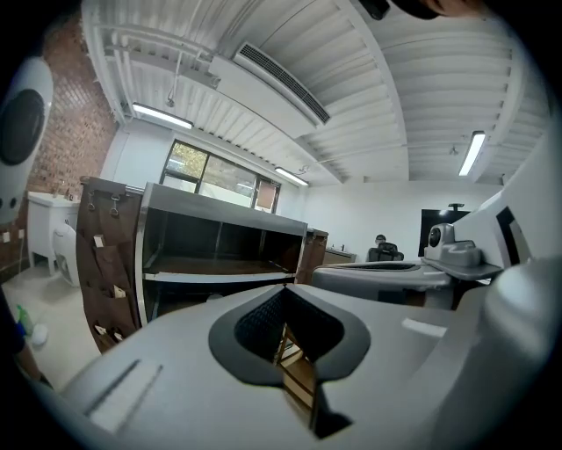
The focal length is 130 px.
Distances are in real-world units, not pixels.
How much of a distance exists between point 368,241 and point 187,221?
360.8 cm

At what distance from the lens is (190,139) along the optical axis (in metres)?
2.500

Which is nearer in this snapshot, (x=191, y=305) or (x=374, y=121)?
(x=191, y=305)

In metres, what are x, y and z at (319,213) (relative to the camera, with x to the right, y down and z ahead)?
(1.194, -0.269, 4.161)

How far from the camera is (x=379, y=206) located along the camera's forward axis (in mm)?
2944

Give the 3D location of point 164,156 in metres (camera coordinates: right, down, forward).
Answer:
(-2.613, -1.442, 2.210)

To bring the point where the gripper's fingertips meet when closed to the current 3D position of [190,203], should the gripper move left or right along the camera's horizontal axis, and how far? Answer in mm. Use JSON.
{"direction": "left", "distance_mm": 316}

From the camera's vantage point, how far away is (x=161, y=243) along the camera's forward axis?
0.633 m

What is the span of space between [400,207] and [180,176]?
5275mm

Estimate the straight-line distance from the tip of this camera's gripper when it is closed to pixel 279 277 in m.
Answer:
0.645

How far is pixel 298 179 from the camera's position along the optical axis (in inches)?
139.05

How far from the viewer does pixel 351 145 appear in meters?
2.296

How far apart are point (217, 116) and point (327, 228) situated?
392.3 centimetres

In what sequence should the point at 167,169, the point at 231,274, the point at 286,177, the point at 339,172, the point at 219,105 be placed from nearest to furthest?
the point at 231,274
the point at 219,105
the point at 167,169
the point at 339,172
the point at 286,177

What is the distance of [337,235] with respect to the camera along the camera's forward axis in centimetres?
360.1

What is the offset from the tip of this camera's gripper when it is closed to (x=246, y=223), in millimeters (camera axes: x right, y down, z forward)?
(-154, -44, 425)

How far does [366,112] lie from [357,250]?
299.8 centimetres

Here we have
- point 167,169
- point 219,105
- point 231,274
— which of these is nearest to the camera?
point 231,274

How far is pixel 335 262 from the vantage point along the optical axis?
3146 millimetres

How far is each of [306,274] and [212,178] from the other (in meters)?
3.336

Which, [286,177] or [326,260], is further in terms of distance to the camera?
[286,177]

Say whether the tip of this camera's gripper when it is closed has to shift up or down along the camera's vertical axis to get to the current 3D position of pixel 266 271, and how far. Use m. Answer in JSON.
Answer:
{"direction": "down", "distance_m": 0.225}

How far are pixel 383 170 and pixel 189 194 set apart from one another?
12.869 feet

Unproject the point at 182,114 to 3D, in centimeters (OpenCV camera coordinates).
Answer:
(-205.1, -220.0, 189.2)

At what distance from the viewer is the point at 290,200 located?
182.95 inches

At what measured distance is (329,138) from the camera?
227.1 centimetres

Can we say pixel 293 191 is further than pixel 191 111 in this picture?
Yes
